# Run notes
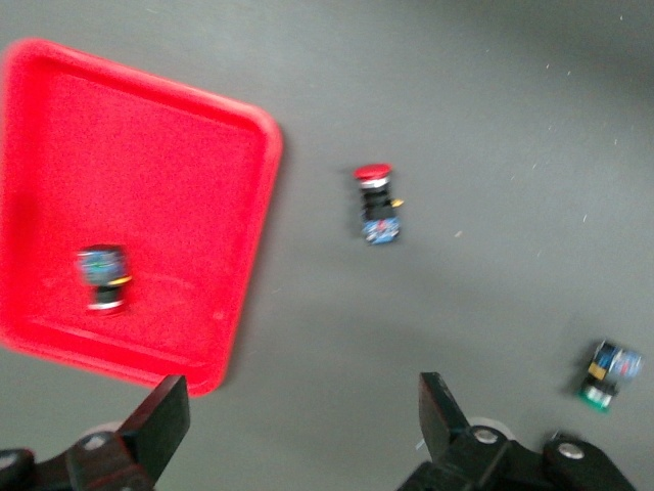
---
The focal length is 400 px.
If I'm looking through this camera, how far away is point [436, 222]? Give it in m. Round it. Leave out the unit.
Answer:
0.42
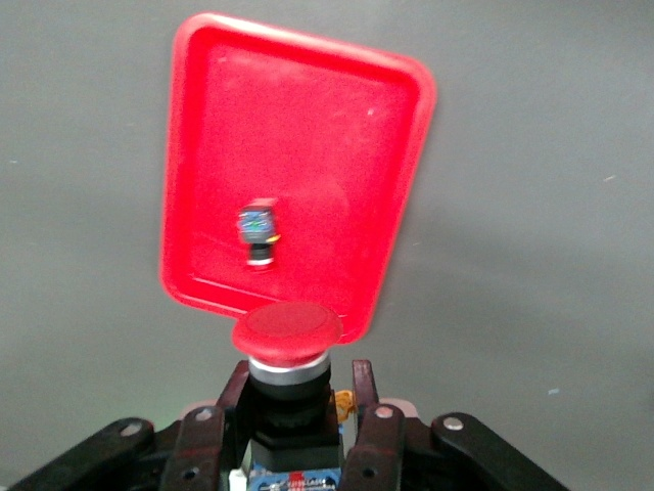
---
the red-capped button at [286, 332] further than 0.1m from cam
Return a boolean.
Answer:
true
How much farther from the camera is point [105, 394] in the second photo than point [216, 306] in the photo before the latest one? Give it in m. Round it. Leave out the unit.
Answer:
0.16
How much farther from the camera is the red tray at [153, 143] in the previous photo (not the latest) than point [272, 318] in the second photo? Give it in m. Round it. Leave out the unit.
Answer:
0.26
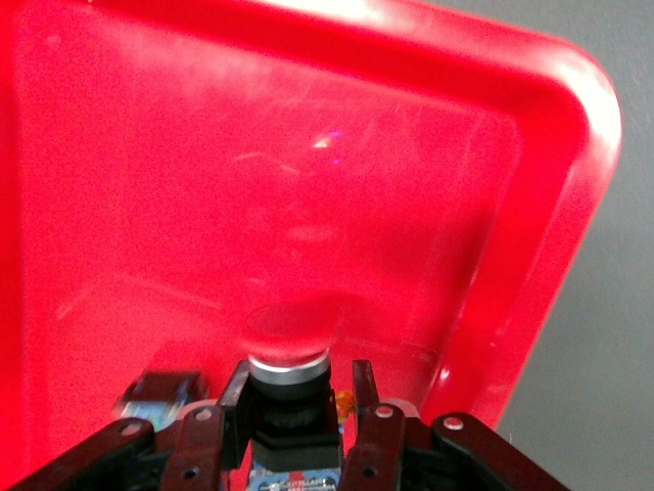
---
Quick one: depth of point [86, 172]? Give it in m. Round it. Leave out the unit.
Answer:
0.18
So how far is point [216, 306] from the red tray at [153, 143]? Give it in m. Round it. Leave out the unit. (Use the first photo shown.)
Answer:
0.19
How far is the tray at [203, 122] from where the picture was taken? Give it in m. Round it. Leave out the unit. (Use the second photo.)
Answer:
0.44
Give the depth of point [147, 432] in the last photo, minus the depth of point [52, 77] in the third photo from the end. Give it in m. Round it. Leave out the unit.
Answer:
-0.28
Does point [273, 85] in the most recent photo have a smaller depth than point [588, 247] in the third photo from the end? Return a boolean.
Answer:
true
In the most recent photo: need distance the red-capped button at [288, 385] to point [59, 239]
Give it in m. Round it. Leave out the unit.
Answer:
0.14
